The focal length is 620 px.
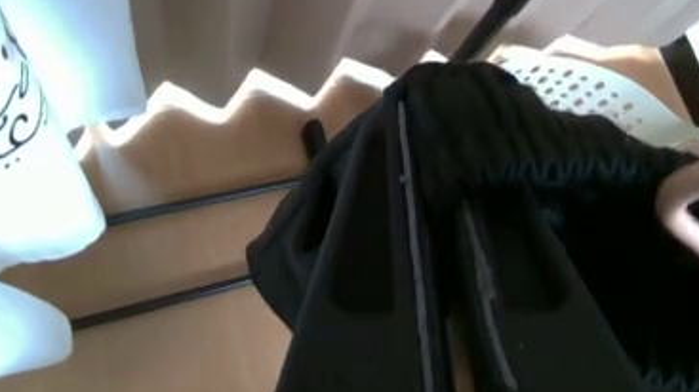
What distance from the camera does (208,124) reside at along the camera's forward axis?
1.22 m

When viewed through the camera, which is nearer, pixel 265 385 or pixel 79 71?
pixel 79 71

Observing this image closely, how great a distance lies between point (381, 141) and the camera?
0.362ft

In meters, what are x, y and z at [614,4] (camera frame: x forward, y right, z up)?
(1.282, 0.578, 0.416)

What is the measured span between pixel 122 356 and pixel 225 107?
49.4 cm

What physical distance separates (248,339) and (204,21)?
551mm

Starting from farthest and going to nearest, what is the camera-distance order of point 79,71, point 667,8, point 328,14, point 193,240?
point 667,8 → point 193,240 → point 328,14 → point 79,71

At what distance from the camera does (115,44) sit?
70.5cm

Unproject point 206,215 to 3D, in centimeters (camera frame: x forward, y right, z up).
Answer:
(115.9, -25.6, -3.4)

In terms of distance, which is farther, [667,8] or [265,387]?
[667,8]

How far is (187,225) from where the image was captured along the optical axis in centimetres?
114.6

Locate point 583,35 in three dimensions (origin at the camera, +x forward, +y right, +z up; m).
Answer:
(1.414, 0.561, 0.383)

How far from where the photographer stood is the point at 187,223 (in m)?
1.15

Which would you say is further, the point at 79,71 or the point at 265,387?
the point at 265,387

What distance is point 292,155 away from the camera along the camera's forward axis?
1.24m

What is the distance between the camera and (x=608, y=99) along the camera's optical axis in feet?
3.83

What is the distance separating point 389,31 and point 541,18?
1.105 feet

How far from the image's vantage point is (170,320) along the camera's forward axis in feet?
3.60

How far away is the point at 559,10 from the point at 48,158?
103.1cm

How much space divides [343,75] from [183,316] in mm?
591

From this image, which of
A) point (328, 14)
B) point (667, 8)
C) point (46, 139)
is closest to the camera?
point (46, 139)

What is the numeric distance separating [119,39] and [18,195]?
0.23m

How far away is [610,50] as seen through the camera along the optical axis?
1548mm
